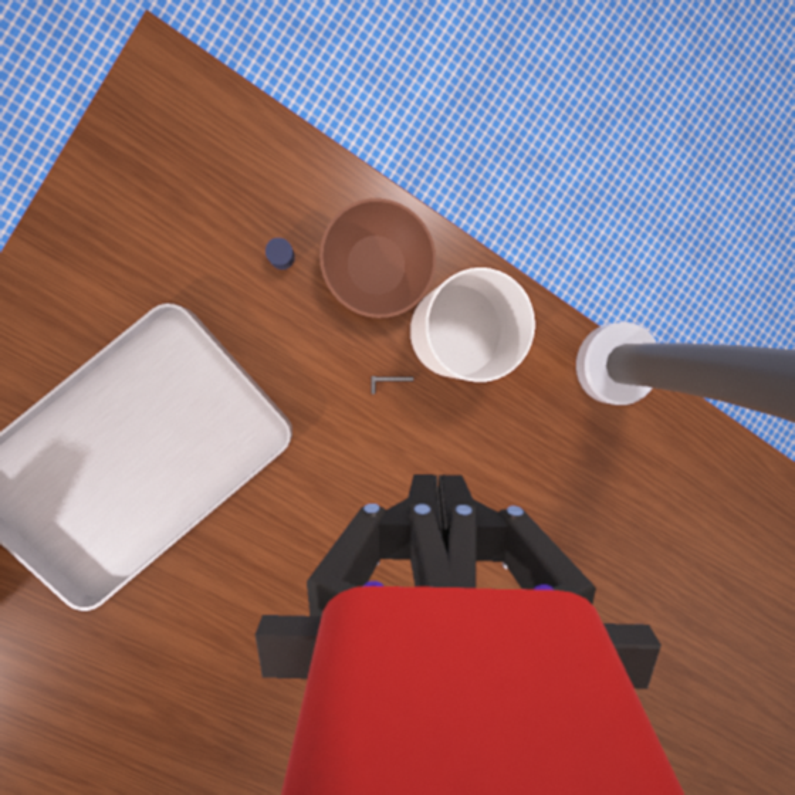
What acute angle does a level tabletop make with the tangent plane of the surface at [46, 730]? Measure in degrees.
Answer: 0°.
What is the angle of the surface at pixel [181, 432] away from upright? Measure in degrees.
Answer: 90°.
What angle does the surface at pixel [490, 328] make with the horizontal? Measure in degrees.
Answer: 0°.
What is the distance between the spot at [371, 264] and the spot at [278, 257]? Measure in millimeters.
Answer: 91 millimetres.
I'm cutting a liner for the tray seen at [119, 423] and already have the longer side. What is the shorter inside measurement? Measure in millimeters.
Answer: 174 millimetres.
